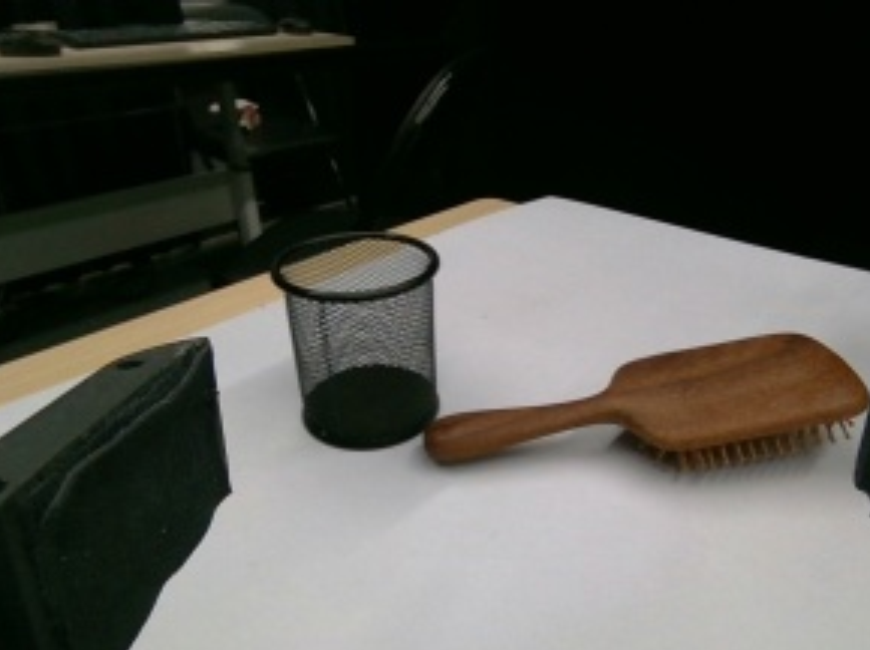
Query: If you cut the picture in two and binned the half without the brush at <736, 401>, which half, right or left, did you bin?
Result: left
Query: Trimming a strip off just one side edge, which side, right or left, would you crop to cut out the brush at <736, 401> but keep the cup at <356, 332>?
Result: right
